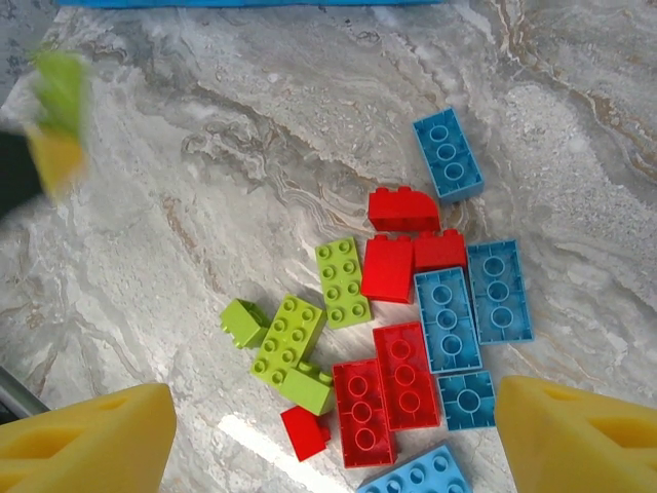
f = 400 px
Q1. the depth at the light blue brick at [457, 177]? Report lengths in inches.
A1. 11.2 inches

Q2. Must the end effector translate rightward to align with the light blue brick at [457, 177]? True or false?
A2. true

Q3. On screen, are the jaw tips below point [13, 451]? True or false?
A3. false

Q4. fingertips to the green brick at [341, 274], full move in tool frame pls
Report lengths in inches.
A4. 0.3 inches to the right; 2.9 inches down; 7.5 inches forward

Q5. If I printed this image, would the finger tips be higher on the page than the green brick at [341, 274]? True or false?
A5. false

